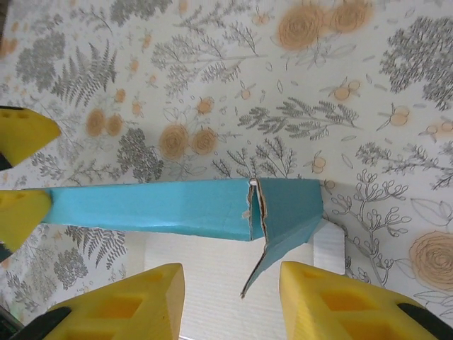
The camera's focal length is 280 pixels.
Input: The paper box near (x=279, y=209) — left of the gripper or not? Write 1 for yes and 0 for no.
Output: 0
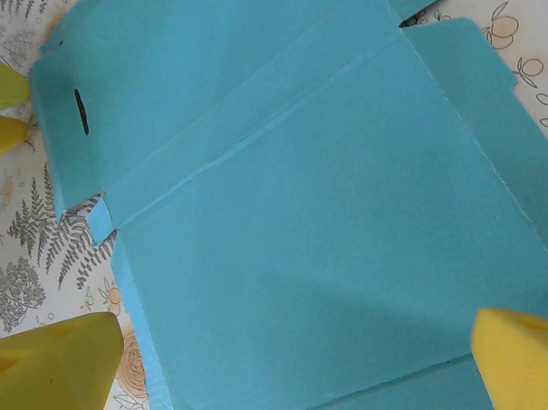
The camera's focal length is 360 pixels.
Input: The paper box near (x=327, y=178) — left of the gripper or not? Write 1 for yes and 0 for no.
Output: 0
